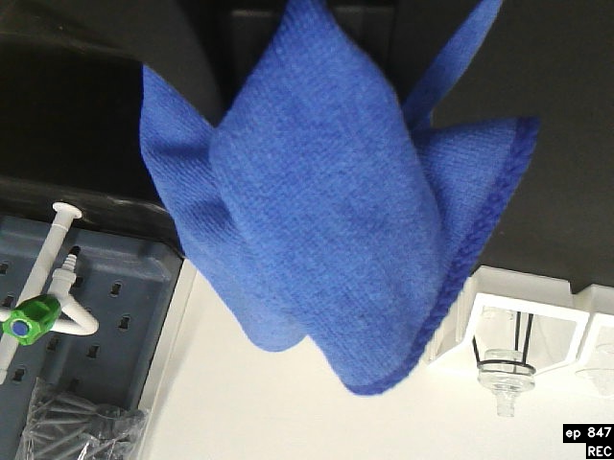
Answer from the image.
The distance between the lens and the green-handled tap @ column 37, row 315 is 49.7 cm.
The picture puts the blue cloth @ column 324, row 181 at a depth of 8.8 cm.
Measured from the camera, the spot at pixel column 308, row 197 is 8.9 cm away.
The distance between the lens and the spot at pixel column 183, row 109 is 11.7 cm.
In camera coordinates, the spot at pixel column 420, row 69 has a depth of 8.1 cm.
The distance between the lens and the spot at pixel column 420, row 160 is 10.7 cm.
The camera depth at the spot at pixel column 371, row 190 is 9.0 cm.
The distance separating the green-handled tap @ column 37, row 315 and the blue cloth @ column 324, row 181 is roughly 50.4 cm.
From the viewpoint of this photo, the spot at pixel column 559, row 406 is 80.1 cm away.
